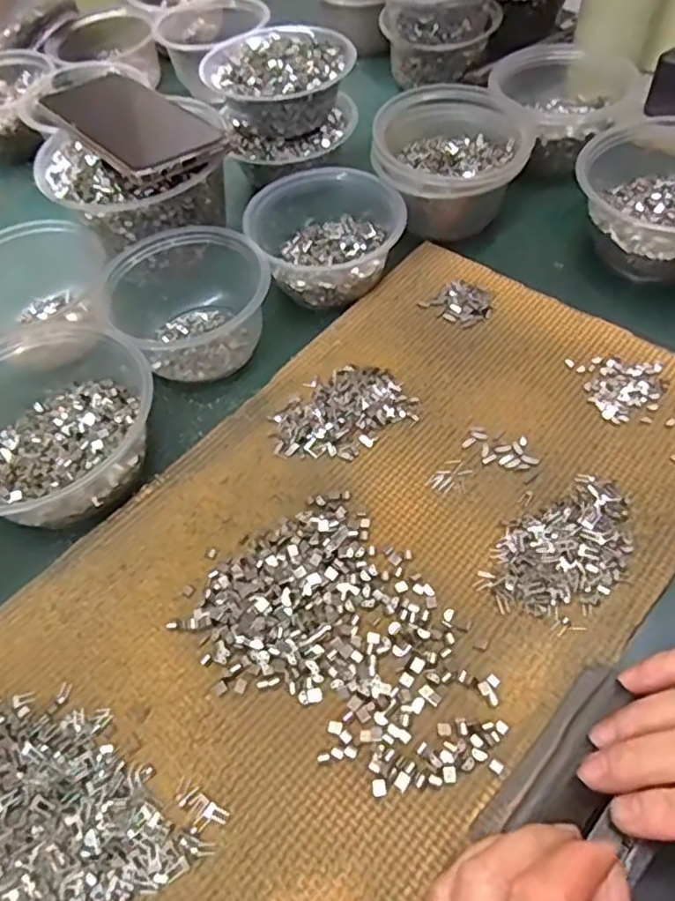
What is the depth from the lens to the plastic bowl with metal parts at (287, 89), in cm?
53.1
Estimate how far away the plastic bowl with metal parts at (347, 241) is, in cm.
48.1
